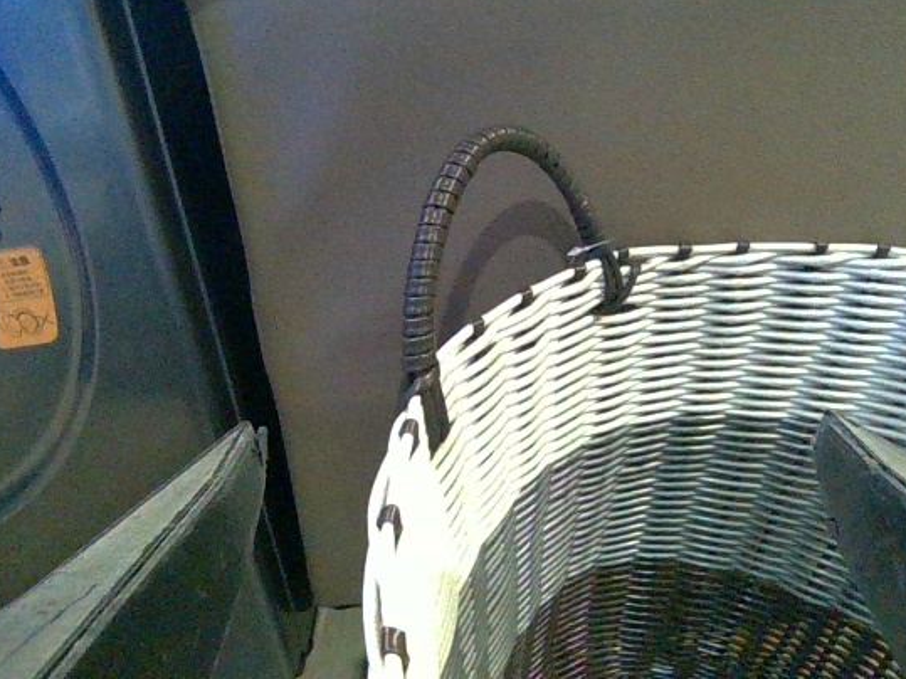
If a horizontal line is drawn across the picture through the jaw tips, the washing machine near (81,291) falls above it.
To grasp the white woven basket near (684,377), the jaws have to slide right.
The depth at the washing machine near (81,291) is 36.2 cm.
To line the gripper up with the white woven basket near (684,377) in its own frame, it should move 11.8 cm right and 17.4 cm down.
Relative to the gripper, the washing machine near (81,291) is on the left.
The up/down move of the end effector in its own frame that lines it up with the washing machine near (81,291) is 11.5 cm down.
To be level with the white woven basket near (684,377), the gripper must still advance 23.6 cm.
